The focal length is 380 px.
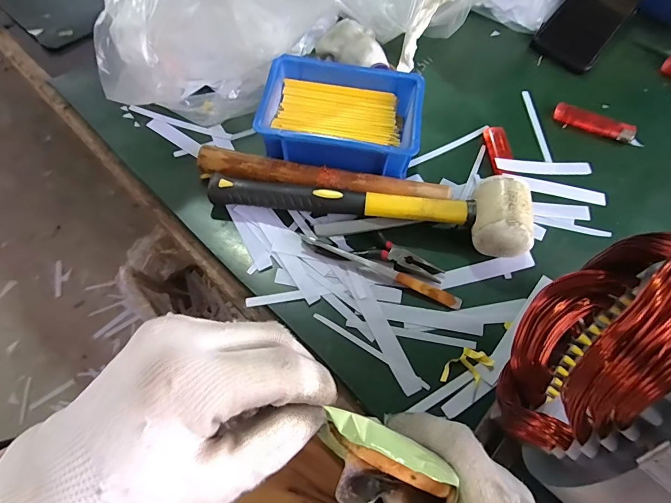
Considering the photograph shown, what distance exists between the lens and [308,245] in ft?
1.140

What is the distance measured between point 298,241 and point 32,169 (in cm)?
140.7

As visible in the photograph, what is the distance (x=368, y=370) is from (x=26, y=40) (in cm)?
53.4

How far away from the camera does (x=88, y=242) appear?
4.269 feet

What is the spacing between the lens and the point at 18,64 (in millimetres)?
448

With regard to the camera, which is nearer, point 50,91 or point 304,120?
point 304,120

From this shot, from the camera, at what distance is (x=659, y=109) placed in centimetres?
42.8

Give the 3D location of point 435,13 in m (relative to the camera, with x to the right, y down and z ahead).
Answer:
(0.112, -0.265, 0.424)

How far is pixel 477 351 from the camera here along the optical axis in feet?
1.029

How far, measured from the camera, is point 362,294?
330 millimetres

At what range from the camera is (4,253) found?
121.8 centimetres

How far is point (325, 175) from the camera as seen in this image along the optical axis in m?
0.354

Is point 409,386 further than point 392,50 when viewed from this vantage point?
No

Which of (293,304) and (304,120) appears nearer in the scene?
(293,304)

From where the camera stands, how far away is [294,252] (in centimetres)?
34.5

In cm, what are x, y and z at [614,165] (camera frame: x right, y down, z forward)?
(29.4, -9.1, 39.3)

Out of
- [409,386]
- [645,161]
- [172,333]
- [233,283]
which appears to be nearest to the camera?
[172,333]

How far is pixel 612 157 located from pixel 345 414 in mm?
411

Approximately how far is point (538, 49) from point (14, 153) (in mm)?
1606

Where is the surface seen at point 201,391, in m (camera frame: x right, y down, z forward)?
(-0.045, 0.047, 0.133)

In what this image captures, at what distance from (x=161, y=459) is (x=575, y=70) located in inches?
21.56

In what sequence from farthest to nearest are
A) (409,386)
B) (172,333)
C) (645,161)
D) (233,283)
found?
1. (645,161)
2. (233,283)
3. (409,386)
4. (172,333)

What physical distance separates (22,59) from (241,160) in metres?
0.309
